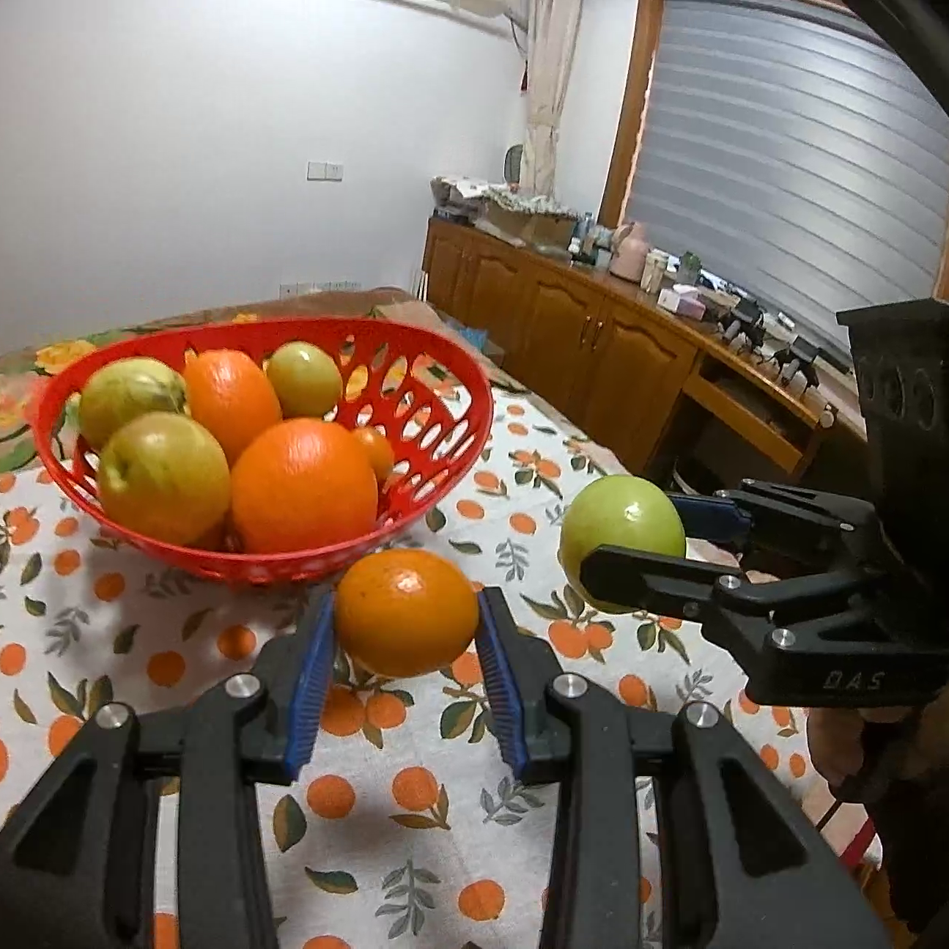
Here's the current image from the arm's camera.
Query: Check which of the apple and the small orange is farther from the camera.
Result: the apple
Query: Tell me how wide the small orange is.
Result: 37 mm
